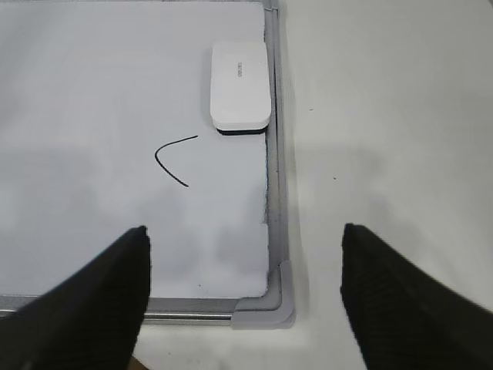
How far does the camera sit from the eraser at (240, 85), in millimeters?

391 millimeters

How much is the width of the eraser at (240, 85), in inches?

2.4 inches

